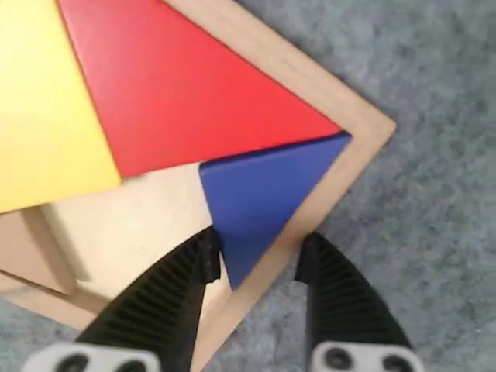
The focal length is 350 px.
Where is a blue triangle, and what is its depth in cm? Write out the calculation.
Position in the image: (263, 187)
Endpoints: (221, 159), (292, 213)
Apparent size = sqrt((292 - 221)^2 + (213 - 159)^2) = 89 px
Actual size ≈ 3.1 cm
Distance = focal length * actual size / apparent size = 350 * 3.1 / 89 = 12.2 cm
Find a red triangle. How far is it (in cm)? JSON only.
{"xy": [187, 93], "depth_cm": 10.6}
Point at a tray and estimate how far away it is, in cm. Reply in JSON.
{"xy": [368, 130], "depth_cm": 11.2}
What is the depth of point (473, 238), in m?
0.136
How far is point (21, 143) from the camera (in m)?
0.108
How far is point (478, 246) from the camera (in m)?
0.138
